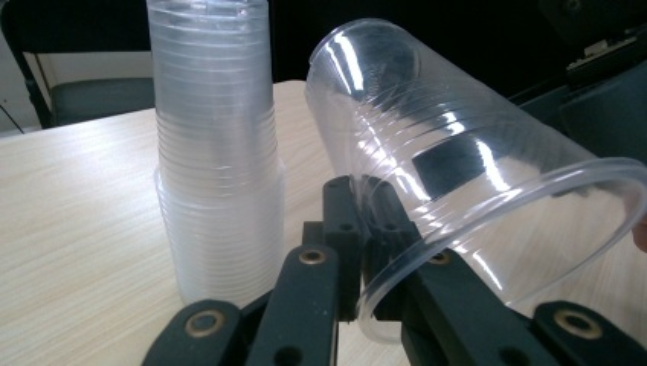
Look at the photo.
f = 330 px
**Question:** Does the camera see the surface at x=397, y=227 from a shorter distance than the surface at x=151, y=292?
Options: Yes | No
**Answer:** Yes

**Question:** How do the surface at x=208, y=26 and the surface at x=40, y=317 compare, which is closer to the camera?
Options: the surface at x=208, y=26 | the surface at x=40, y=317
**Answer:** the surface at x=208, y=26

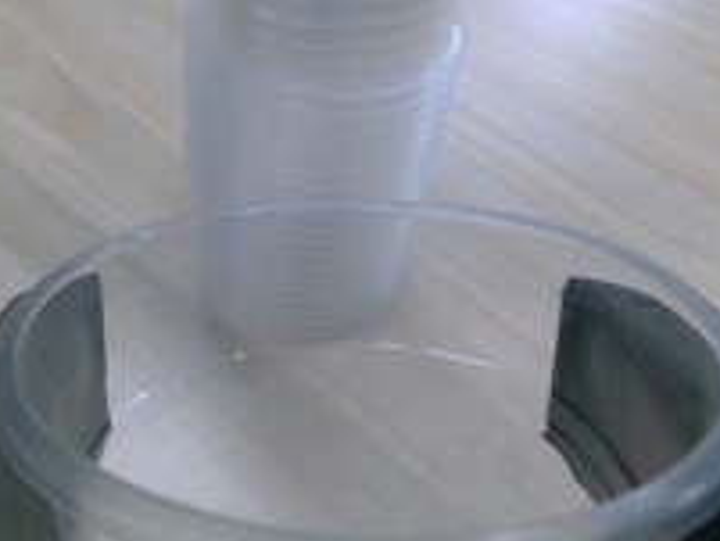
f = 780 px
**Question:** Does the camera see the surface at x=94, y=188 from a shorter distance than the surface at x=449, y=141?
Options: No | Yes
**Answer:** Yes

**Question:** How do the surface at x=360, y=152 and the surface at x=582, y=120 compare, which is closer to the camera?
Options: the surface at x=582, y=120 | the surface at x=360, y=152
**Answer:** the surface at x=360, y=152

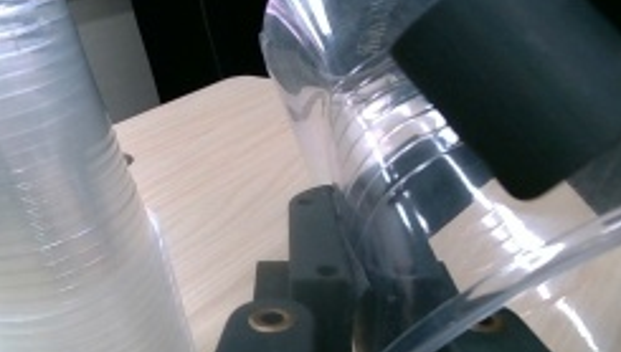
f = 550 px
**Question:** Does the camera see the surface at x=216, y=335 from a shorter distance than the surface at x=26, y=160?
Options: Yes | No
**Answer:** No

**Question:** How do the surface at x=457, y=208 and the surface at x=153, y=295 compare, which is closer to the camera?
Options: the surface at x=457, y=208 | the surface at x=153, y=295
**Answer:** the surface at x=457, y=208

